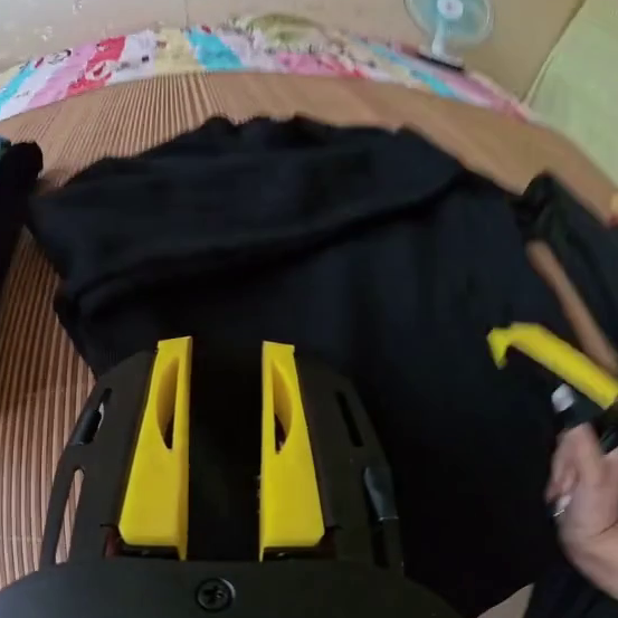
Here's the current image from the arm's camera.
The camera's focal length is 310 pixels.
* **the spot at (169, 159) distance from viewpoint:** 28.1 cm.
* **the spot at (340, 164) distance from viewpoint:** 31.9 cm.
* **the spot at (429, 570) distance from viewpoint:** 13.8 cm.
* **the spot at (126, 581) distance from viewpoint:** 3.4 cm.
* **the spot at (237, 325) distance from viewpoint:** 19.5 cm.
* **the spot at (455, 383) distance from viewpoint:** 20.8 cm.
